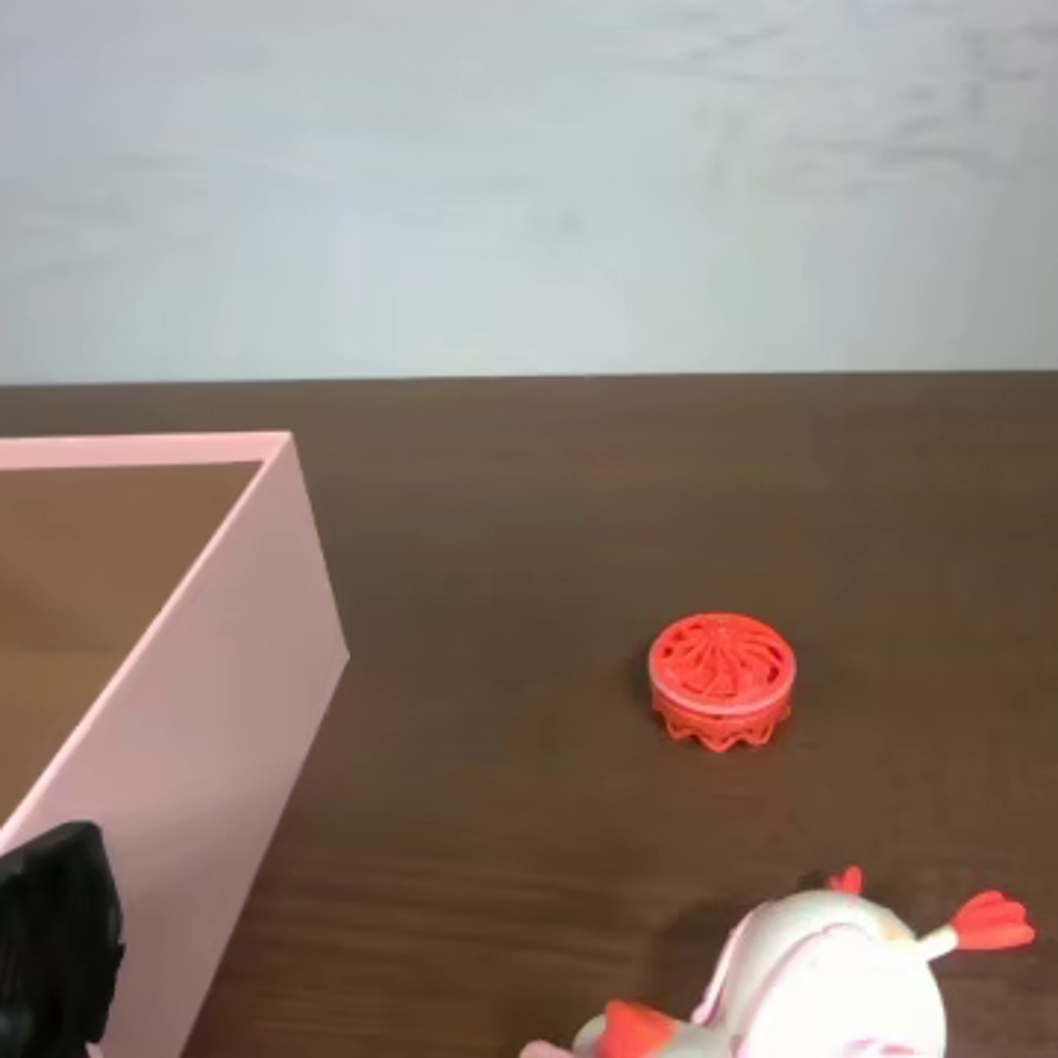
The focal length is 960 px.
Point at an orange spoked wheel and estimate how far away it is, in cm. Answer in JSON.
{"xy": [718, 650], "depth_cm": 34.8}
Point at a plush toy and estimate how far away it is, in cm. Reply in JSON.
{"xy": [824, 988], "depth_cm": 21.1}
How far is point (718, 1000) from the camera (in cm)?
22.6
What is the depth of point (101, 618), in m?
0.389
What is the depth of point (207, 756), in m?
0.270
